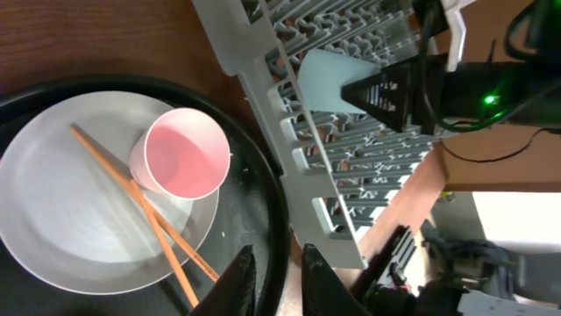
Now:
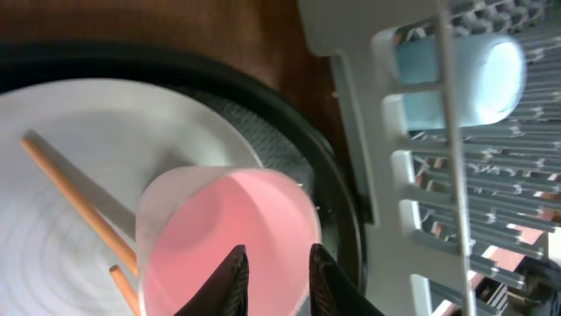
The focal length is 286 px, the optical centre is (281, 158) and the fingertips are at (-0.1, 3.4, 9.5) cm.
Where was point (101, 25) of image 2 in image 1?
[102, 67]
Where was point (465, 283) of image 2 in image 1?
[335, 190]
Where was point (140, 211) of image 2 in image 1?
[130, 164]
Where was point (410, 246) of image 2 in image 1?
[305, 179]
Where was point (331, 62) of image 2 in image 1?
[239, 79]
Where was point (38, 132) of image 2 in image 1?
[77, 124]
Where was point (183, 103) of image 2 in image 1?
[148, 101]
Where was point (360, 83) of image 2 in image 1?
[254, 86]
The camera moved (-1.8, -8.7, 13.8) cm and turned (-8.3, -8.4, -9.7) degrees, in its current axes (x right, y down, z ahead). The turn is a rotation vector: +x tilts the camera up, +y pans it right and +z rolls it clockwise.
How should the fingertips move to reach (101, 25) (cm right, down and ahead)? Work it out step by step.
Match in image 1: (102, 67)
Lens distortion: small
Corrected for the turn = (102, 67) rotated by (8.3, 8.4, 9.7) degrees = (167, 2)
Disparity in x = 167 − 101 = 66 px
Pixels from centre = 167 − 281 = -114 px
Depth = (focal length × move right − pixels from centre × move ahead) ÷ disparity = (286 × (-1.8) − (-114) × 13.8) ÷ 66 = (-514.8 − (-1573.2)) ÷ 66 = 1058.4 ÷ 66 = 16.0 cm
Right of the camera ≈ -10.2 cm
Down from the camera ≈ -7.6 cm
From the fingertips = (right, down, depth) − fingertips = (-10.2, -7.6, 16.0) − (-0.1, 3.4, 9.5) = (-10.1, -11.0, 6.5) cm
If I closed now, would that point be between the fingertips? no
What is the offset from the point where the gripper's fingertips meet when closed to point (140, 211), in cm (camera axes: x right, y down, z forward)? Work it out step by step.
Match in image 1: (130, 164)
Lens distortion: small
Corrected for the turn = (130, 164) rotated by (8.3, 8.4, 9.7) degrees = (183, 102)
Disparity in y = 102 − 211 = -109 px
Pixels from centre = 102 − 158 = -56 px
Depth = (focal length × move down − pixels from centre × move ahead) ÷ disparity = (286 × (-8.7) − (-56) × 13.8) ÷ (-109) = (-2488.2 − (-772.8)) ÷ (-109) = -1715.4 ÷ (-109) = 15.7 cm
Right of the camera = (x − centre x) × depth ÷ focal length = (140 − 281) × 15.7 ÷ 286 = -7.7 cm
Down from the camera = (y − centre y) × depth ÷ focal length = (211 − 158) × 15.7 ÷ 286 = 2.9 cm
From the fingertips = (right, down, depth) − fingertips = (-7.7, 2.9, 15.7) − (-0.1, 3.4, 9.5) = (-7.6, -0.5, 6.2) cm
If I closed now, would that point be between the fingertips? no
